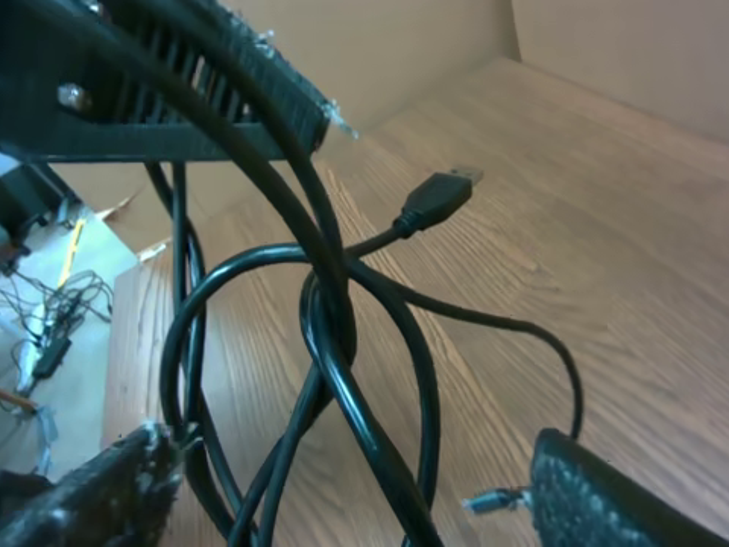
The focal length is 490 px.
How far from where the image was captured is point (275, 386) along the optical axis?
21.62 inches

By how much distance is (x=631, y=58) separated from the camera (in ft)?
2.004

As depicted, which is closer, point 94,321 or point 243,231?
point 243,231

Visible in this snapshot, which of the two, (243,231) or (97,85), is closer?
(97,85)

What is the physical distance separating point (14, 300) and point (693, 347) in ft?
9.871

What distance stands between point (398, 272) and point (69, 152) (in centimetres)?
49.1

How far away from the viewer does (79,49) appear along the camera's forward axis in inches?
4.72

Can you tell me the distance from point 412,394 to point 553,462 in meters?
0.401

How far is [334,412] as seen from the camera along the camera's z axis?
49.6 cm

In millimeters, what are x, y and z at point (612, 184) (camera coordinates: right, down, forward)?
(287, -103, 569)

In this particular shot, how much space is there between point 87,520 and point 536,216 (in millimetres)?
576

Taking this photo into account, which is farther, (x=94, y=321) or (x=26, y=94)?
(x=94, y=321)

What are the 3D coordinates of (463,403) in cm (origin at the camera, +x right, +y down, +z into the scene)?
(9.1, 11.8, 45.1)

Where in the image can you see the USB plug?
(438, 195)

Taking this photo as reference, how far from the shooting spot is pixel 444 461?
420 millimetres

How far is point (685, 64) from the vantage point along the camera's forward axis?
0.542 metres

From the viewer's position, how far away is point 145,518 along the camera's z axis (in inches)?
3.18

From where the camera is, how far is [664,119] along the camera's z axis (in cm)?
61.0
